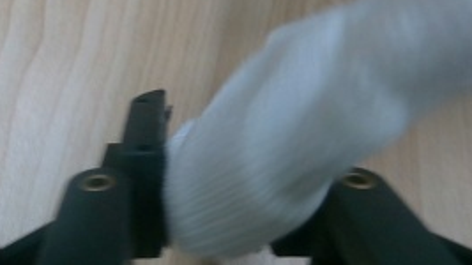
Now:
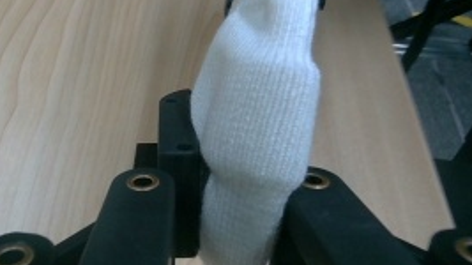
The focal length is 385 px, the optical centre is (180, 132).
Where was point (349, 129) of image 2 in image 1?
out of view
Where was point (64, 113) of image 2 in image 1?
[107, 55]
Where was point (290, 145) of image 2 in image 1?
moved
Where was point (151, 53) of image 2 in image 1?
out of view
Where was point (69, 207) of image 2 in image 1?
hidden
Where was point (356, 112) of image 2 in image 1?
out of view
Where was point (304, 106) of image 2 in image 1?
moved
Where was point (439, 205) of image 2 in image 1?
out of view
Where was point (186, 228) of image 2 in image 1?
on the gripper
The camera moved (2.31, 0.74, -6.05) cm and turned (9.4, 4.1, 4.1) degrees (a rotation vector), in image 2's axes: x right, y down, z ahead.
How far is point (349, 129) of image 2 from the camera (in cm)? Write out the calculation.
In image 1: out of view, so can't triangulate
Estimated depth ≈ 21.4 cm
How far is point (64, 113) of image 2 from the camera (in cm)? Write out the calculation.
In image 1: (107, 55)
Lens distortion: small
Without the rotation = (107, 55) rotated by (-9.4, -4.1, -4.1) degrees = (76, 125)
Shift in x = 76 - 64 = 12 px
Pixels from centre = 76 - 180 = -104 px
Depth = (focal length · move right - pixels from centre · move ahead) / shift = (385 · 2.31 - (-104) · (-6.05)) / 12 = (889.35 - 629.2) / 12 = 260.15 / 12 = 21.7 cm
